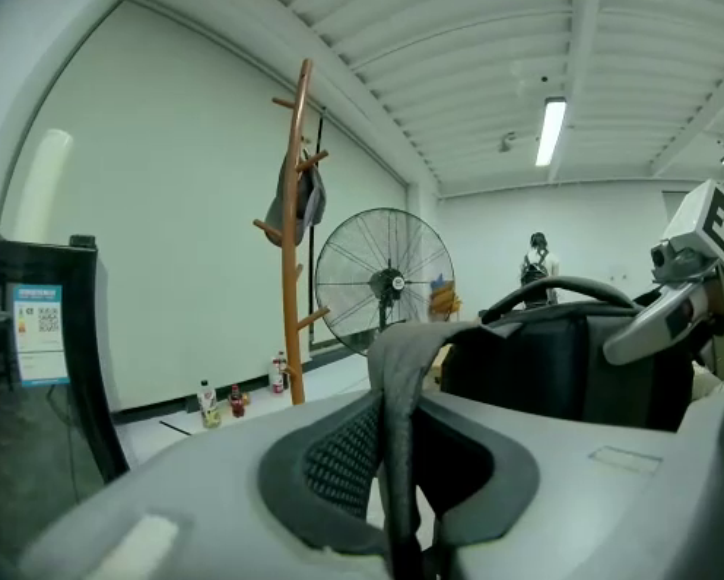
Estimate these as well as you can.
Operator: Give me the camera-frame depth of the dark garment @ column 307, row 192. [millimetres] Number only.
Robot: 553
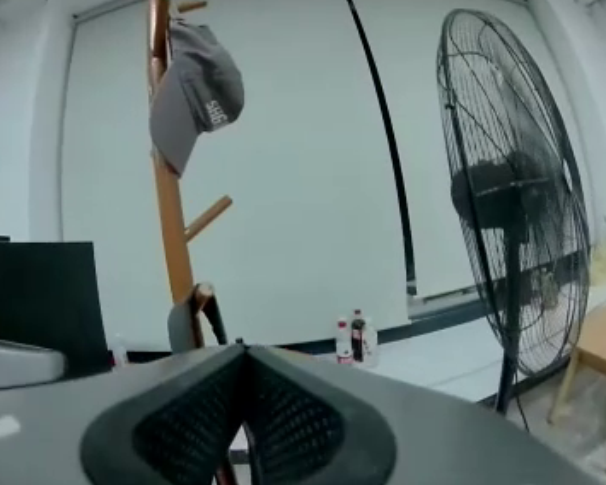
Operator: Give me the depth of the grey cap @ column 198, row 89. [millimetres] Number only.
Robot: 297
